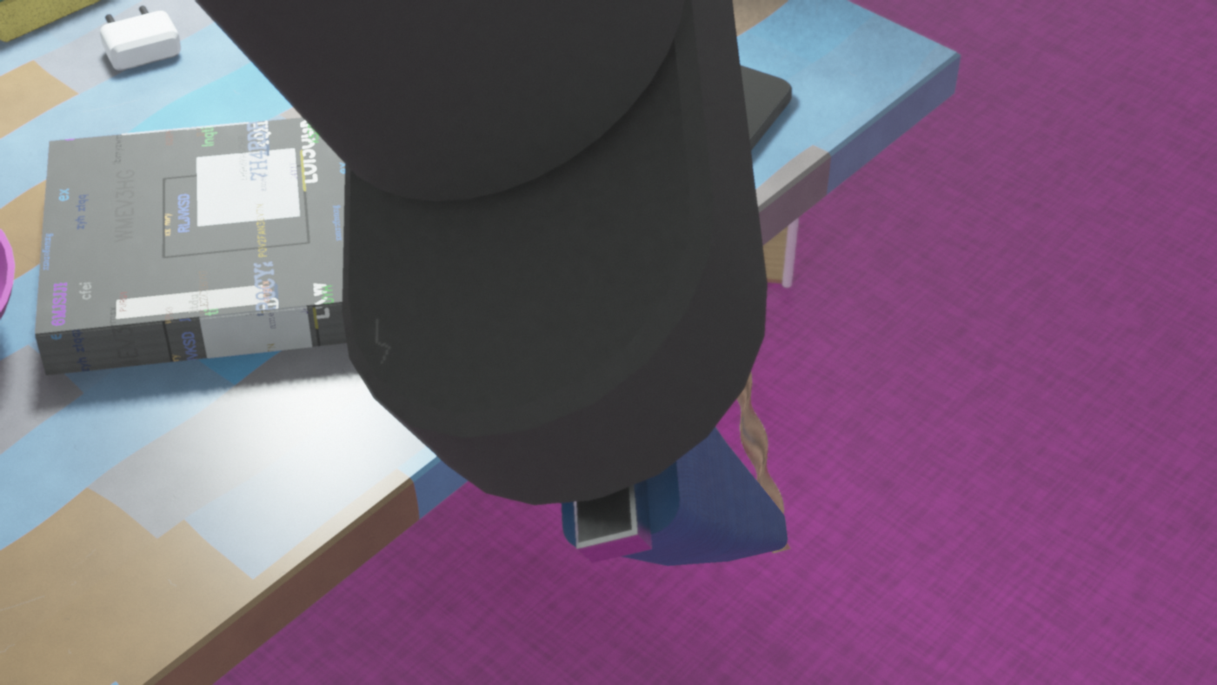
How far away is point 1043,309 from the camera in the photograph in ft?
7.428

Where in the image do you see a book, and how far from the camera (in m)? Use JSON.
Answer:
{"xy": [189, 246], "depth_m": 0.872}

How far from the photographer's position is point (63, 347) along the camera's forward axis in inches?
32.92

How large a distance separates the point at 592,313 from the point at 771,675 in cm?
169.2

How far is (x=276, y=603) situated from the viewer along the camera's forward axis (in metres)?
0.769

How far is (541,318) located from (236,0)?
5.3cm

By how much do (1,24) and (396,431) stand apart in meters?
0.372

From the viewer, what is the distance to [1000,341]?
7.295 feet

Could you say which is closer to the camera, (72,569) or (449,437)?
(449,437)

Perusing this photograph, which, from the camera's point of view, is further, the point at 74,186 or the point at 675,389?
the point at 74,186

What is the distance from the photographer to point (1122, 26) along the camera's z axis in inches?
105.86

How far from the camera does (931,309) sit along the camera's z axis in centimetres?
226.2

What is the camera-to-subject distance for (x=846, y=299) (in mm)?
2273

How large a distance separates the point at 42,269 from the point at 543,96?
681mm

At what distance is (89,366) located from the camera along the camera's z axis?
2.778 ft

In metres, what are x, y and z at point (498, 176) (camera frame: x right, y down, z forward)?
(-0.014, -0.021, 0.236)

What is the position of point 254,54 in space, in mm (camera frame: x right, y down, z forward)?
(-42, -34, 224)

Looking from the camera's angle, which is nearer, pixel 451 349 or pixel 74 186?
pixel 451 349
